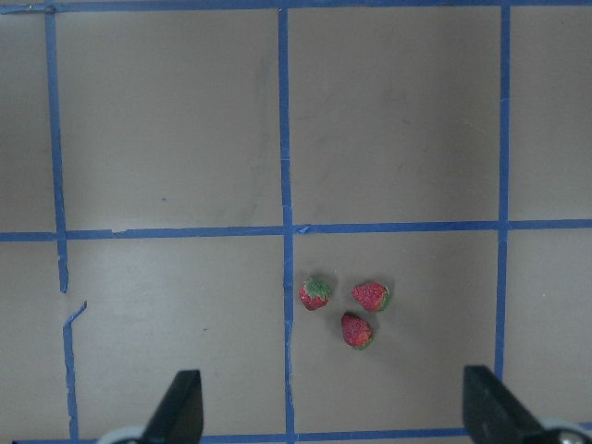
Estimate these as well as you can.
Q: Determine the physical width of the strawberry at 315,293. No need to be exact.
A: 3 centimeters
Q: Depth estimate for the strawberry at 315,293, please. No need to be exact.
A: 45 centimeters
